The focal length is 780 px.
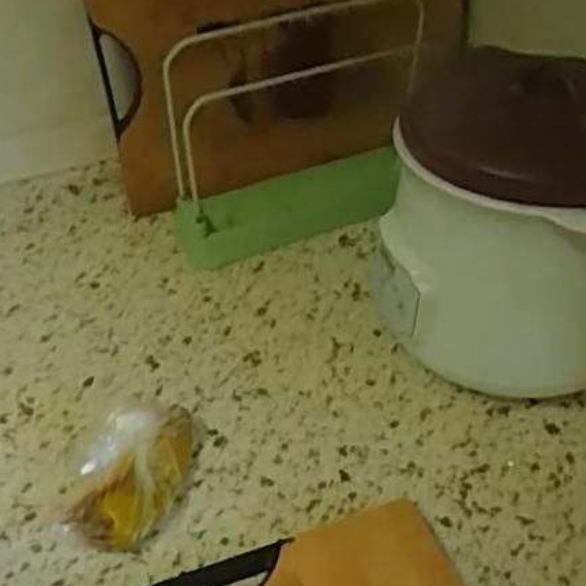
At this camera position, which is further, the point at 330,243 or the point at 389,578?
the point at 330,243

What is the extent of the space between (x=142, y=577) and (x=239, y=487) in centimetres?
9.4

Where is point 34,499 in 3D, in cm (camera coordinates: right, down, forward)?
(-18.8, 15.0, 55.9)

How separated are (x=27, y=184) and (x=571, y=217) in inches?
22.12

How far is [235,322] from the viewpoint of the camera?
69.9 cm

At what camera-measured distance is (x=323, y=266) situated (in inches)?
30.08

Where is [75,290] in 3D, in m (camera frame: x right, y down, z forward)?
(-0.208, -0.002, 0.737)

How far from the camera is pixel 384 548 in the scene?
0.492 meters

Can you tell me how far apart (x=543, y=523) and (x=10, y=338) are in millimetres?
465

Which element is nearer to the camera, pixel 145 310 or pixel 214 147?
pixel 145 310

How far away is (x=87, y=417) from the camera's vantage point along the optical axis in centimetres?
61.8

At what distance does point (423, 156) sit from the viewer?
1.780 feet

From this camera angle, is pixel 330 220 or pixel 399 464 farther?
pixel 330 220

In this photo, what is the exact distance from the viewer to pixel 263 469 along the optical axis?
575mm

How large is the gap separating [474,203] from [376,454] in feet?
0.662

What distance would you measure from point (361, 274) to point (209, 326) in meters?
0.157

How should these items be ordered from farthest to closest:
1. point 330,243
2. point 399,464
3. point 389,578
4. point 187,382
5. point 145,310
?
point 330,243 > point 145,310 > point 187,382 > point 399,464 > point 389,578

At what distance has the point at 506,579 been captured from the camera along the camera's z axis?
503 mm

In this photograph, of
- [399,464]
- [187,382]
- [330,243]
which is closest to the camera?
[399,464]

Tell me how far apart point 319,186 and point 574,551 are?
16.91 inches

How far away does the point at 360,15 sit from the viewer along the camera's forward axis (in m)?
0.744

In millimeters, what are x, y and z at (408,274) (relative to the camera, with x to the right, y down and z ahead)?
(83, -13, 569)

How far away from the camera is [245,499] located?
553mm
